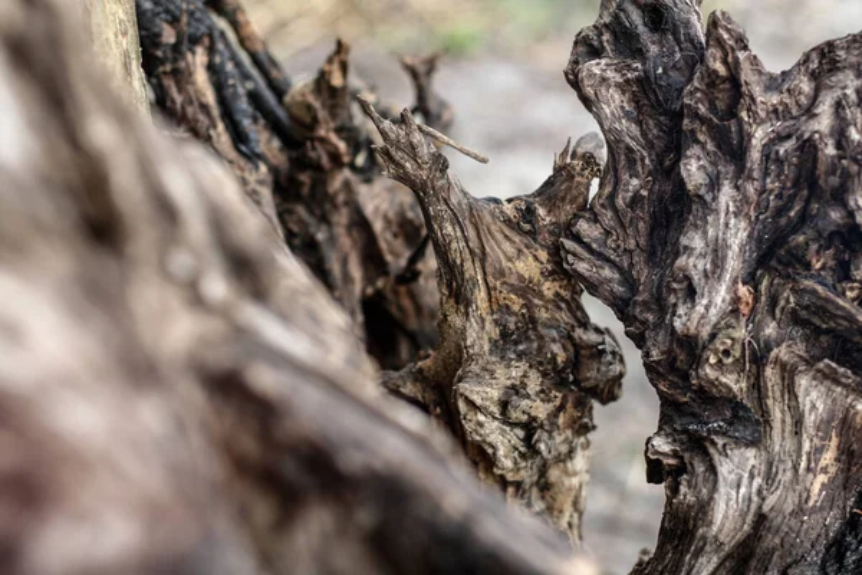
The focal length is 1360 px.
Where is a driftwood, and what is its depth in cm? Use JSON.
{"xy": [507, 328], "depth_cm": 71.6}
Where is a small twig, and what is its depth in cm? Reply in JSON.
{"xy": [424, 131], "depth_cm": 72.6}
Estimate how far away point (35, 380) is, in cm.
42.6
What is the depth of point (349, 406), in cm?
46.6
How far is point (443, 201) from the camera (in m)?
0.706
